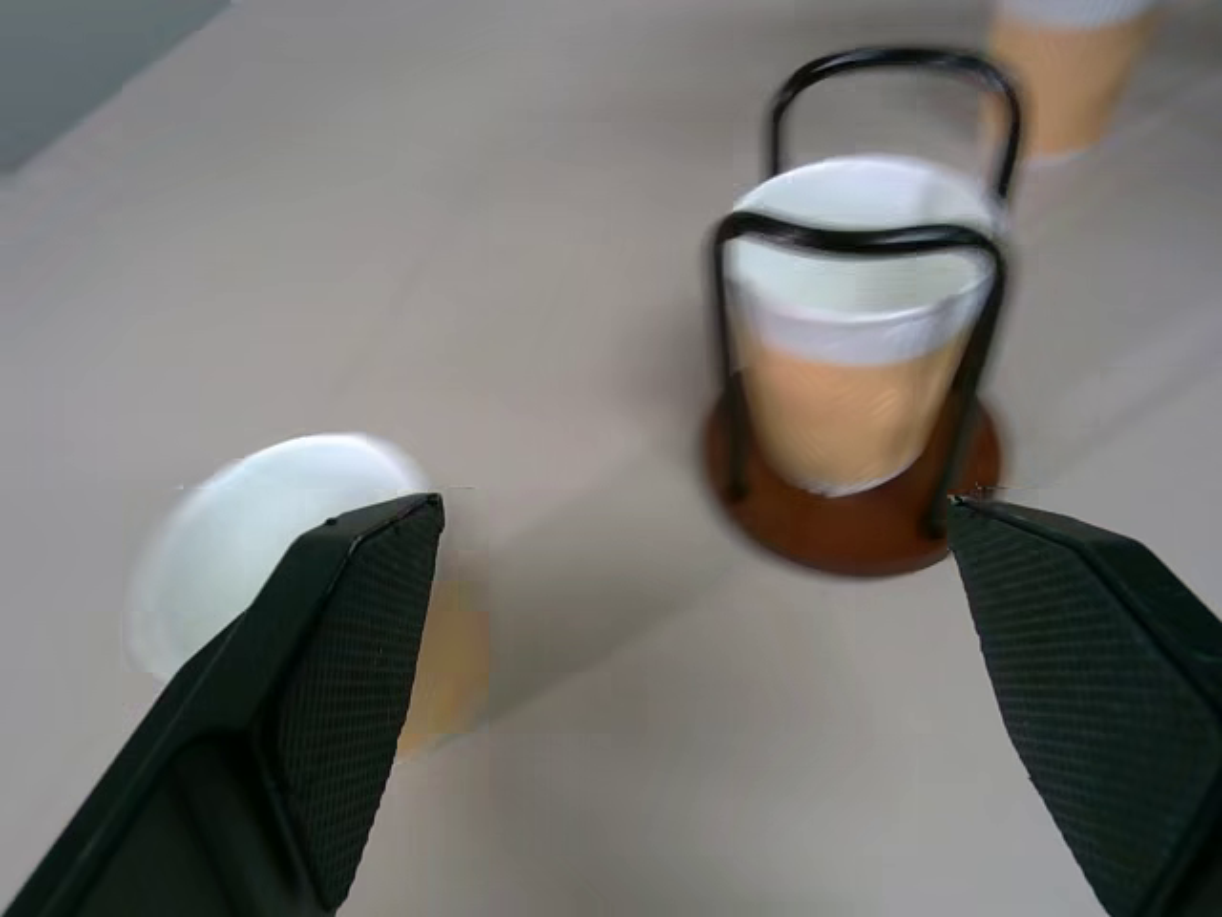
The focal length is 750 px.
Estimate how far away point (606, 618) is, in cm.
25.9
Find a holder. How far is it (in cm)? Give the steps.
Pixel: (884, 530)
Opposite edges: (720, 389), (976, 399)
Size in pixels = √((976 − 720)² + (399 − 389)²) = 256 px
Real size ≈ 7.5 cm
Depth = focal length × real size ÷ size in pixels = 750 × 7.5 ÷ 256 = 22.0 cm
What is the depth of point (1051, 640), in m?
0.079
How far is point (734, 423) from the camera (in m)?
0.249
